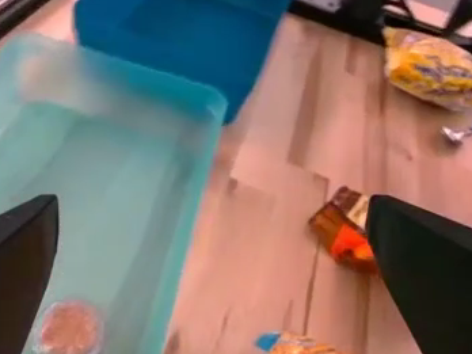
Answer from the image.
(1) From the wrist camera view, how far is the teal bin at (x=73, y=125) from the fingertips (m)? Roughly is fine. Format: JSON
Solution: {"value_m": 0.31}
